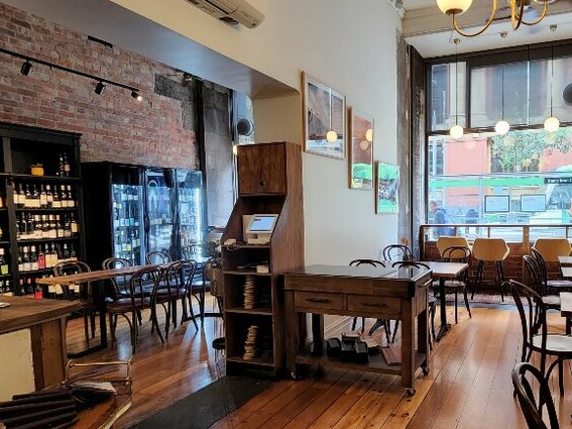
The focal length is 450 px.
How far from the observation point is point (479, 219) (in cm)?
804

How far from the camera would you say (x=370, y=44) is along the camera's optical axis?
5.95 metres

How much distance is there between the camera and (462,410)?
2.93 metres

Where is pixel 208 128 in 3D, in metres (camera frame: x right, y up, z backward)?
(-1.38, 1.55, -8.72)

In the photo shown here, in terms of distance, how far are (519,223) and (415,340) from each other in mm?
5142

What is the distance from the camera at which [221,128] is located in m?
9.02

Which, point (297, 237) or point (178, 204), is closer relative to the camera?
point (297, 237)

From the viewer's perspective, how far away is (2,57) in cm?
584

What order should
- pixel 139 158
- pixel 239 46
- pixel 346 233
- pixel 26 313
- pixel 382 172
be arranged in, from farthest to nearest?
pixel 139 158
pixel 382 172
pixel 346 233
pixel 239 46
pixel 26 313

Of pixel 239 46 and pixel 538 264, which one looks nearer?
pixel 239 46

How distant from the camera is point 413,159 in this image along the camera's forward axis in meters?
7.84

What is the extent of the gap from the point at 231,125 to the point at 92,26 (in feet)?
20.4

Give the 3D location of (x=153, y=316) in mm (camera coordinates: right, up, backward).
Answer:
(-1428, -1133, -5178)

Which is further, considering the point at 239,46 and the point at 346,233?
the point at 346,233

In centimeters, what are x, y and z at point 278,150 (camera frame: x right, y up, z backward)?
(-4, 52, -384)

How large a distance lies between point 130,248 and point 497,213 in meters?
6.24

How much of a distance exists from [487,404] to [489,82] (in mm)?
6452

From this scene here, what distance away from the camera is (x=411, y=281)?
3.21 metres

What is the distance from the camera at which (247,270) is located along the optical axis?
3918 millimetres

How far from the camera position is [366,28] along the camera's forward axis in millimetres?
5845

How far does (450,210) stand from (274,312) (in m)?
5.60

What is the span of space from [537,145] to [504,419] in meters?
6.31

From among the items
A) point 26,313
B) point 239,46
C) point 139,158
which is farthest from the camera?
point 139,158
